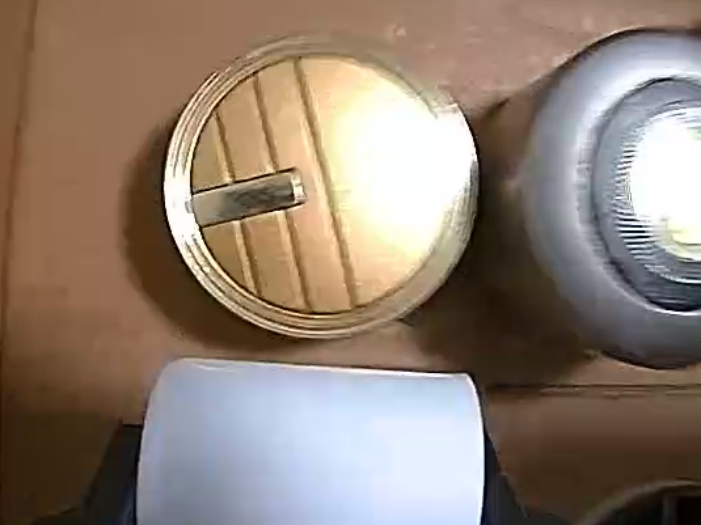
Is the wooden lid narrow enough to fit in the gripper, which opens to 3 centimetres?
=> No.
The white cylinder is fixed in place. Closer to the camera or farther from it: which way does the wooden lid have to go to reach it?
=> Closer.
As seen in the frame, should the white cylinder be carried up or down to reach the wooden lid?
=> Up.
